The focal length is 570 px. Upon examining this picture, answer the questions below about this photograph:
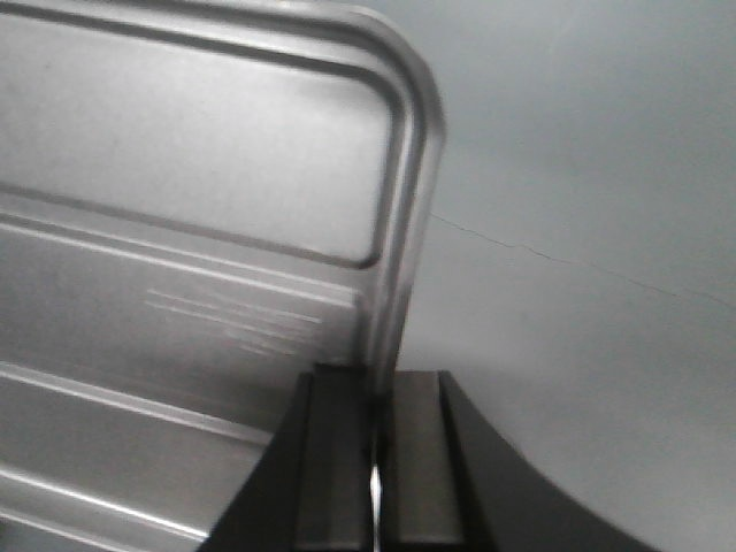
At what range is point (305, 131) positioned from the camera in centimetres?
11.1

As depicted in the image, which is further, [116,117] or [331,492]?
[116,117]

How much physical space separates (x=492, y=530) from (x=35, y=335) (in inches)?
4.55

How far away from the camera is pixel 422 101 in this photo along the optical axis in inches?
4.04

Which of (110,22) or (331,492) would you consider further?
(110,22)

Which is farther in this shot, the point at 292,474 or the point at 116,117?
the point at 116,117

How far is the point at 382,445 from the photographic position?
101 mm

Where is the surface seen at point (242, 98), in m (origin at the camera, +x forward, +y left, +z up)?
(0.112, 0.024, 0.031)

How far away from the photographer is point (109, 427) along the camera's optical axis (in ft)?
0.452

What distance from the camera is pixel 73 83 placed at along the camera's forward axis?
4.65 inches

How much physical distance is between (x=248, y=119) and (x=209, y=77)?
11 millimetres

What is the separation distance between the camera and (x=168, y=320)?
124 millimetres

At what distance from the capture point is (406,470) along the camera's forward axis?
88 mm

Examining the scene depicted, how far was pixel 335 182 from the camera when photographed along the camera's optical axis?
0.367ft

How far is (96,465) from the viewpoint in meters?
0.143

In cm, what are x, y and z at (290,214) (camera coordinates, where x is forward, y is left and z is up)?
(11.6, 1.6, 0.9)

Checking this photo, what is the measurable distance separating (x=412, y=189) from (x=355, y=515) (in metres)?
0.058

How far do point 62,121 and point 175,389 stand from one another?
0.204ft

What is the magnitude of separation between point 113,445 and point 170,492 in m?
0.018

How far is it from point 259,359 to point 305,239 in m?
0.029

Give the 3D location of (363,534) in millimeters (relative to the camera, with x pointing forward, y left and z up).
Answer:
(75, 0, -36)
